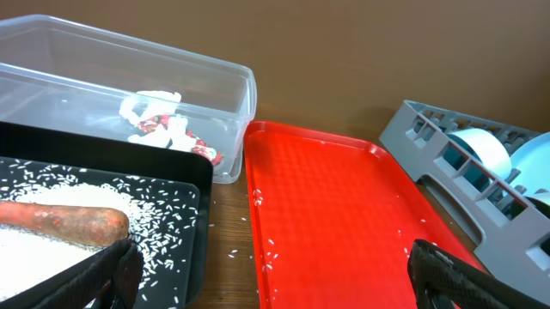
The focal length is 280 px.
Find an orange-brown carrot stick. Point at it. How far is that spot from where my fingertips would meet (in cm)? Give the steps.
Where the fingertips would meet: at (272, 254), depth ~ 9.5 cm
Orange-brown carrot stick: at (88, 226), depth ~ 22.9 cm
Ahead = object depth - fingertip depth = 22.9 - 9.5 = 13.4 cm
Right of the fingertips ~ -15.4 cm
Down from the fingertips ~ 2.5 cm
Straight-line distance = sqrt(ahead**2 + right**2 + down**2) = sqrt(13.4**2 + (-15.4)**2 + 2.5**2) = 20.6 cm
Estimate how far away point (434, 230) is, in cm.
41.2
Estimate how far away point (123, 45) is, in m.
0.416
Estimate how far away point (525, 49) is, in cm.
63.0
